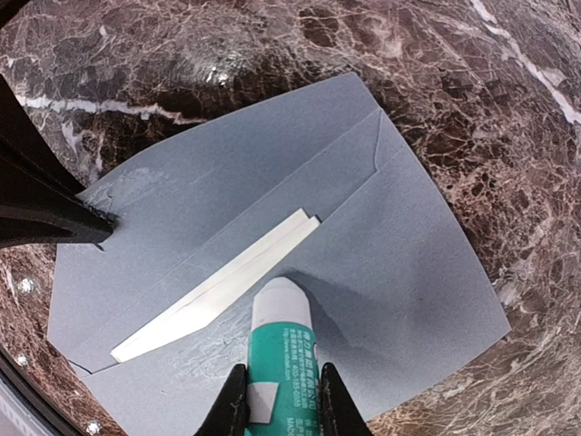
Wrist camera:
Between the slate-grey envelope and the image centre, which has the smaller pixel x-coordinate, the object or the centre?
The centre

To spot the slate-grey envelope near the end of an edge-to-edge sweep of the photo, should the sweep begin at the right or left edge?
Left

